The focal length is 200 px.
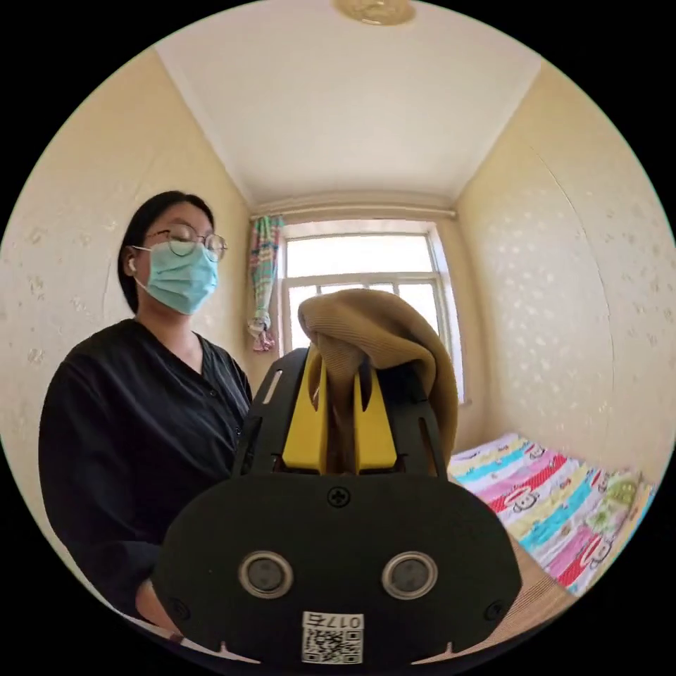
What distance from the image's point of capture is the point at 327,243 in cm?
247.0

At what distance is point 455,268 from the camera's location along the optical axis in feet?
7.162

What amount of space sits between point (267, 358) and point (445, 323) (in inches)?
90.68

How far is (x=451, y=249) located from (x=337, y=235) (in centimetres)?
156.4

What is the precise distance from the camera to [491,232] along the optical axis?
1.621 metres

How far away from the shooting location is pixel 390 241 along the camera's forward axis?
246.6 centimetres

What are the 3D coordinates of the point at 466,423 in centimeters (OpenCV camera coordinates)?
(165.5, 98.8, 203.1)

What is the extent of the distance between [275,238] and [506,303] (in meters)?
2.712

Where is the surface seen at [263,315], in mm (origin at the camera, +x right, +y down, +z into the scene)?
(-757, -313, 2037)

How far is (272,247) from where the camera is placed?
2041mm

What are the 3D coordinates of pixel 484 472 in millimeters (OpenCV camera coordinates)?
(1224, 1041, 1127)

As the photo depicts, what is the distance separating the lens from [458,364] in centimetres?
219.5

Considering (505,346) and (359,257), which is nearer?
(505,346)

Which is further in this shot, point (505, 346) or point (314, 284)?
point (314, 284)

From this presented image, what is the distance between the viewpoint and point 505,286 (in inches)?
63.24

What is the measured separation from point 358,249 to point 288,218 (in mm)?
997

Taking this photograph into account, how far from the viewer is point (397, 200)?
212.0 cm

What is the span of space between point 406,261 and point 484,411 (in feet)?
7.334

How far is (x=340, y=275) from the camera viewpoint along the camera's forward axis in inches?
95.77

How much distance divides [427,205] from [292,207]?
1.817 metres
